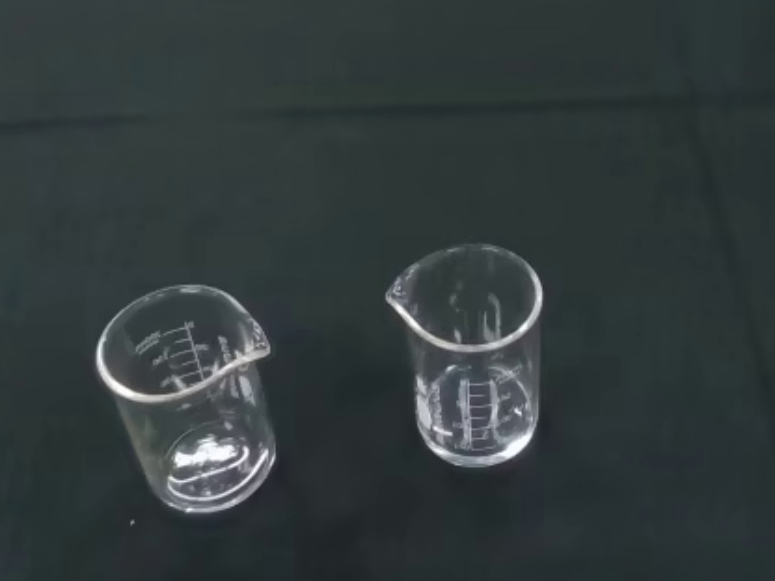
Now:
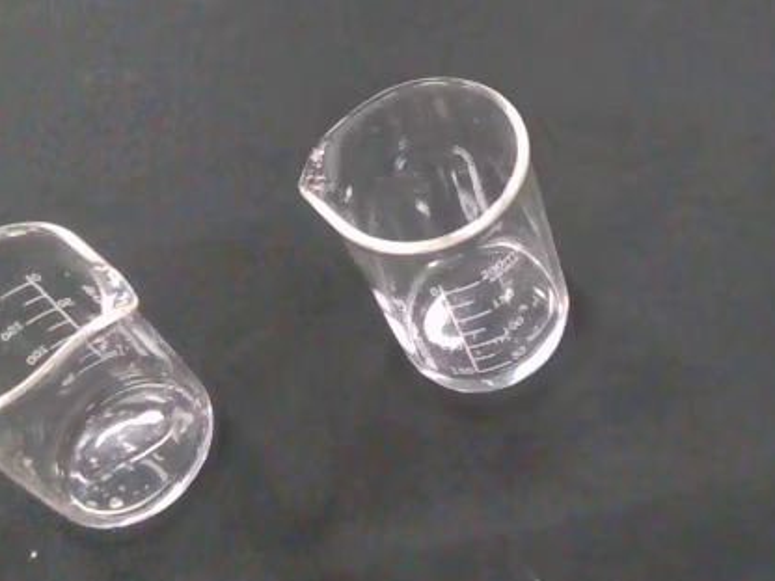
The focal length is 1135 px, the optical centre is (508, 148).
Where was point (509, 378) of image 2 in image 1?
[491, 460]
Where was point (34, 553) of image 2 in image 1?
[135, 521]
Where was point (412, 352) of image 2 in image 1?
[427, 428]
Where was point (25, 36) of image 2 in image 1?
[164, 156]
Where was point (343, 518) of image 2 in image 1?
[360, 534]
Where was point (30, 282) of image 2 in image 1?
[186, 327]
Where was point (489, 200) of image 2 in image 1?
[504, 333]
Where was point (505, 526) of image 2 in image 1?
[472, 557]
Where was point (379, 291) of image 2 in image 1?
[419, 377]
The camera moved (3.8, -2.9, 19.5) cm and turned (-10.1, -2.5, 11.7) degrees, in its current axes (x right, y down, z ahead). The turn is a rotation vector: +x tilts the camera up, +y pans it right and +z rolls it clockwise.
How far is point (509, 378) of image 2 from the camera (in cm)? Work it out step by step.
Same point in image 1: (491, 460)
Lens distortion: small
With the camera's turn undone = (491, 460) rotated by (10.1, 2.5, -11.7) degrees = (582, 246)
Shift in y = 246 - 378 = -132 px
Pixels from centre = 246 - 148 = 98 px
Depth = (focal length * move down - pixels from centre * move ahead) / shift = (1135 * (-2.9) - 98 * 19.5) / (-132) = (-3291.5 - 1911) / (-132) = -5202.5 / (-132) = 39.4 cm
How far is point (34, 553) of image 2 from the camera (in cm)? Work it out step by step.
Same point in image 1: (135, 521)
Lens distortion: small
With the camera's turn undone = (135, 521) rotated by (10.1, 2.5, -11.7) degrees = (263, 366)
Shift in x = 263 - 34 = 229 px
Pixels from centre = 263 - 508 = -245 px
Depth = (focal length * move right - pixels from centre * move ahead) / shift = (1135 * 3.8 - (-245) * 19.5) / 229 = (4313 - (-4777.5)) / 229 = 9090.5 / 229 = 39.7 cm
